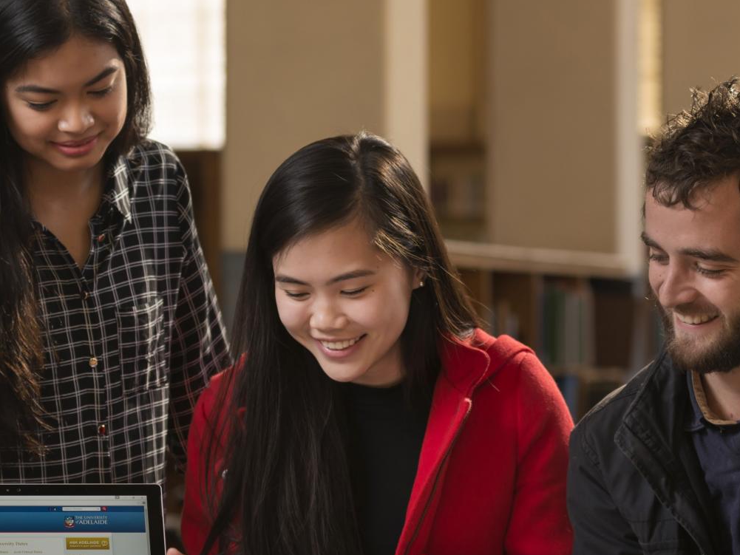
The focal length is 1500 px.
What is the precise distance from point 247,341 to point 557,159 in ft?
14.4

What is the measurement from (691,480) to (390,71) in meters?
2.00

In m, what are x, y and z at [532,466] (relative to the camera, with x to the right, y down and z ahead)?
(0.21, 0.24, 1.94)

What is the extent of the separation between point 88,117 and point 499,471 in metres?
0.70

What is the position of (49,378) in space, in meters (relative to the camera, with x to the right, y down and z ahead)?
(-0.45, 0.14, 2.11)

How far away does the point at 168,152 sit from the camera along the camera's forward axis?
89.8 inches

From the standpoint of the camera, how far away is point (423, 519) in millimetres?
1890

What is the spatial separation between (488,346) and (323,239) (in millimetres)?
291

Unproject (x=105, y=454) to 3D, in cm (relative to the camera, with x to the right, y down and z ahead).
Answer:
(-39, 26, 218)

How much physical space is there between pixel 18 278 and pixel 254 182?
1.64m

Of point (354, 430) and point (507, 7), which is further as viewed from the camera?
point (507, 7)

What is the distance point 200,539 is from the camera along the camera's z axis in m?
2.02

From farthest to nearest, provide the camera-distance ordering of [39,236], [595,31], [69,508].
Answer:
[595,31] → [39,236] → [69,508]

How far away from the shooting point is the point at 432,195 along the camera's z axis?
10338 mm

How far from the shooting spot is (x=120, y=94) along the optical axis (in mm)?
2006

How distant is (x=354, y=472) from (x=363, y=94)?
5.88 feet

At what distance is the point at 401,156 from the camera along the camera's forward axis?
2.01 m

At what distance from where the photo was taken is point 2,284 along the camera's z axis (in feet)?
6.49

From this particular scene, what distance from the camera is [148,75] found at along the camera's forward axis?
212 centimetres

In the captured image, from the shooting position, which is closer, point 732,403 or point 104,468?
point 732,403

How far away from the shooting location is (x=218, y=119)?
797cm

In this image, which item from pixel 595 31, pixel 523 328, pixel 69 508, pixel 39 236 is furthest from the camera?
pixel 595 31
